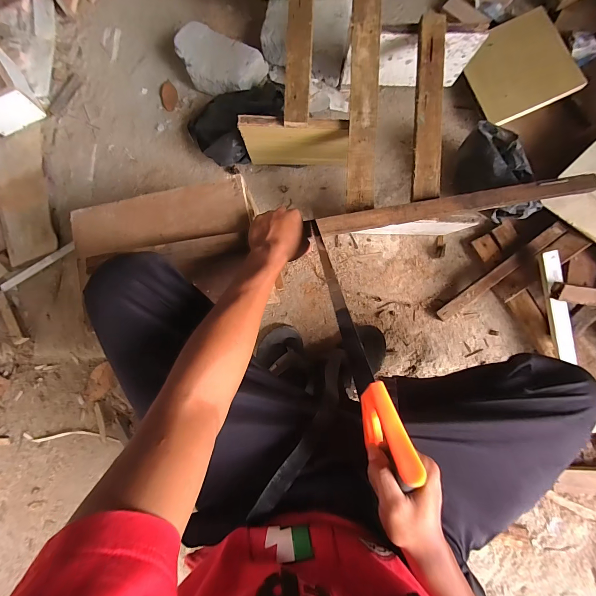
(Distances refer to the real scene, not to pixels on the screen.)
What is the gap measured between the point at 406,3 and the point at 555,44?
13.86 inches

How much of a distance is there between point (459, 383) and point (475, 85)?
676 mm

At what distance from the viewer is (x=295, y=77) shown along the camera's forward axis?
0.53m

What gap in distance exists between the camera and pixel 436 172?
537mm

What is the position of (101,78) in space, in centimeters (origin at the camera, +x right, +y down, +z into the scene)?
(-52.7, -59.0, 76.9)

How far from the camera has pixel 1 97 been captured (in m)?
0.69

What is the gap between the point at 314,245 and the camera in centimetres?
70.7

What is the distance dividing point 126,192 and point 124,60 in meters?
0.37

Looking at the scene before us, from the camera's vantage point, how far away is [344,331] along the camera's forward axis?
26.25 inches

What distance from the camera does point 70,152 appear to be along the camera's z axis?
0.77m

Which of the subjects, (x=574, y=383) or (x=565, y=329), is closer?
(x=574, y=383)

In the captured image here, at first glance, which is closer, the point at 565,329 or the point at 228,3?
the point at 565,329

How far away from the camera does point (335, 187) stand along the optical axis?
28.24 inches

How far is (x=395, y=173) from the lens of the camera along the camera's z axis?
720mm

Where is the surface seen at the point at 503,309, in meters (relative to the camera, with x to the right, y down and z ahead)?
(0.465, 0.026, 0.676)

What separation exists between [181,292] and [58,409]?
69.1 cm

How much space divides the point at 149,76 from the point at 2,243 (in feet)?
1.92

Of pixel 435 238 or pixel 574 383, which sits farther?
pixel 435 238

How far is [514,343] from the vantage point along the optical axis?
68.0 centimetres

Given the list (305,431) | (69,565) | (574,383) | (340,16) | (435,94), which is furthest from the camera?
(340,16)

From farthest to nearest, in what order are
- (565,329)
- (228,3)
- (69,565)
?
(228,3), (565,329), (69,565)

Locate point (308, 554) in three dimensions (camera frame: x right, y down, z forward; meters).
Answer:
(0.011, 0.265, 0.312)

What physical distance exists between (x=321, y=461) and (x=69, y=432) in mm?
766
